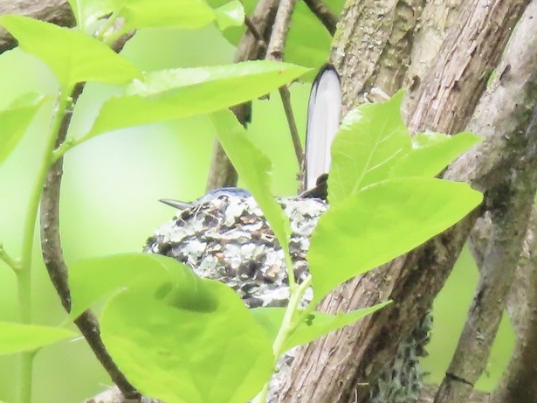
How big is the young green leaf seen at (191, 93) along its longest side? Round it.
Answer:
About 7 centimeters.
From this vantage point, how far off is the green stem seen at (26, 357)? Round it.
Answer:
About 42 centimeters.
